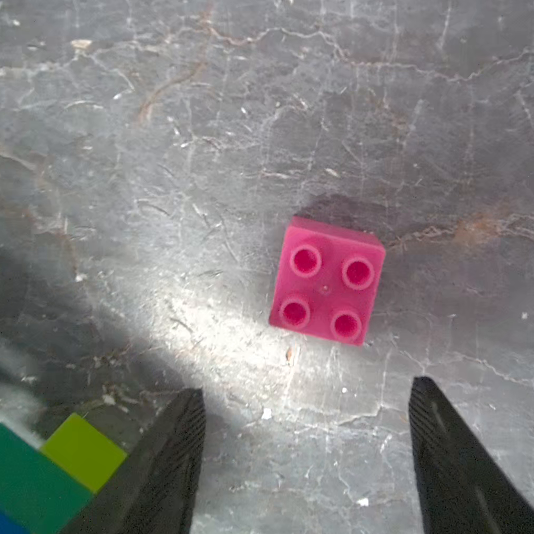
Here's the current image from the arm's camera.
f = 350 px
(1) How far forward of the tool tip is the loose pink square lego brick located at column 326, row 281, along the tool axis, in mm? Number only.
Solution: 28
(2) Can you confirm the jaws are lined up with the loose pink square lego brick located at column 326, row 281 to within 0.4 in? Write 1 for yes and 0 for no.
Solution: 0
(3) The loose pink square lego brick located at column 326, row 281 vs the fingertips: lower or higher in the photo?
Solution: higher
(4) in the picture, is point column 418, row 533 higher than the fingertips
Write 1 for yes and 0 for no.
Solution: 0
